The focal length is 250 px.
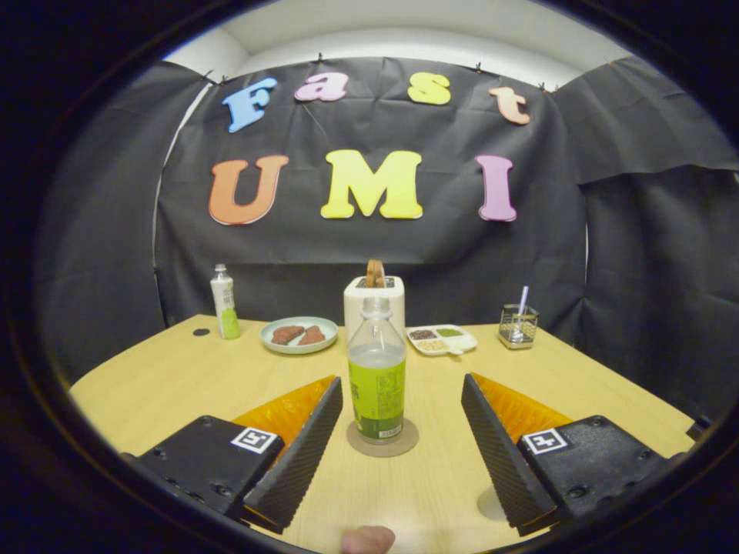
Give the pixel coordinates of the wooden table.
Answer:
(162, 384)

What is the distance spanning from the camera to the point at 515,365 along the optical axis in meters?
0.405

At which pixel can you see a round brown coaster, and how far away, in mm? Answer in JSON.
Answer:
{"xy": [404, 444], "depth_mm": 235}

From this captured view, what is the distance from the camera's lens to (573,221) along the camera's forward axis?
28.30 inches

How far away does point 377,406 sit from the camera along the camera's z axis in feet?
0.741

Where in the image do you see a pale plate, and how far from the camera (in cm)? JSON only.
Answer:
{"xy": [299, 345], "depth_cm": 48.9}

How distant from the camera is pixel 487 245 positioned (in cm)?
77.6

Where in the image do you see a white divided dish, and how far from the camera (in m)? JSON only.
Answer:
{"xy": [442, 339], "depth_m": 0.537}

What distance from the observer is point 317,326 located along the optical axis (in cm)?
63.2

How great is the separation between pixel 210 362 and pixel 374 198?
71.3 centimetres

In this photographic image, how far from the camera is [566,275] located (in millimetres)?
748

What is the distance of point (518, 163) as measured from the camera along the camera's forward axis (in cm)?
72.8

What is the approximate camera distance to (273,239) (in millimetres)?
770

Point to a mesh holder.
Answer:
[519, 325]

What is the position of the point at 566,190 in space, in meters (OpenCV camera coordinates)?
(0.789, -0.426, 0.713)

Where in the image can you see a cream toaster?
(356,303)

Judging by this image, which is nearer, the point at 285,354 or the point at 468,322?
the point at 285,354

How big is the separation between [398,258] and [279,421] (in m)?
0.719

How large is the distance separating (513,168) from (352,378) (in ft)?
3.138

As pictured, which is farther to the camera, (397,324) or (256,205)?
(256,205)

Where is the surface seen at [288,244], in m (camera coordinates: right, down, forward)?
(-0.267, -0.121, 0.774)

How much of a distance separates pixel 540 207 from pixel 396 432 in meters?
0.969

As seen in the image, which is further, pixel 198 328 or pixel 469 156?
pixel 469 156
